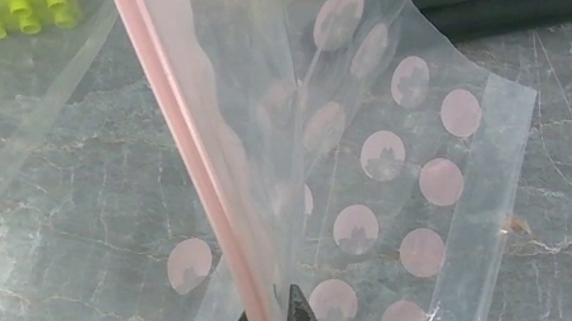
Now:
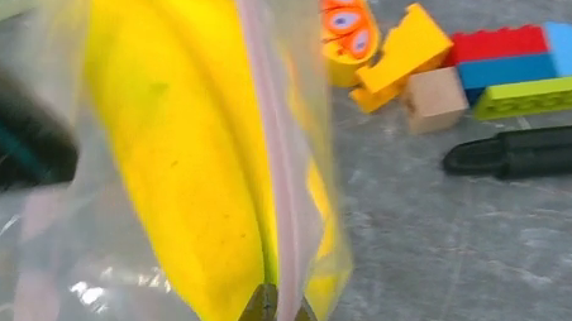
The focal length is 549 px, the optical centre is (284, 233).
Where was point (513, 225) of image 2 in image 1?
[394, 111]
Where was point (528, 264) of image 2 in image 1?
[414, 156]
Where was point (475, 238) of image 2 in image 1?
[351, 132]
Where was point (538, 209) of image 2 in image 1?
[421, 88]
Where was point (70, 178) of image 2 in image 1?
moved
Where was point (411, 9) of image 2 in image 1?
out of view
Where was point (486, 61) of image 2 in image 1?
out of view
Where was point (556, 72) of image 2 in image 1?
out of view
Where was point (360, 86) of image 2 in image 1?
out of view
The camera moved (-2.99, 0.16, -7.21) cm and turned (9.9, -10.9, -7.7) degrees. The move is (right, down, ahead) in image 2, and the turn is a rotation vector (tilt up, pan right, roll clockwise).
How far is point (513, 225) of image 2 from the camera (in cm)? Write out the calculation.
Match in image 1: (394, 111)
Lens distortion: small
Without the rotation = (394, 111) rotated by (-9.9, 10.9, 7.7) degrees = (515, 227)
Shift in x = 515 - 513 = 2 px, too small to triangulate
Estimated depth ≈ 35.7 cm
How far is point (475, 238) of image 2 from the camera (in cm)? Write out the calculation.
Match in image 1: (351, 132)
Lens distortion: small
Without the rotation = (351, 132) rotated by (-9.9, 10.9, 7.7) degrees = (466, 243)
Shift in x = 466 - 475 = -9 px, too small to triangulate
Estimated depth ≈ 35.4 cm
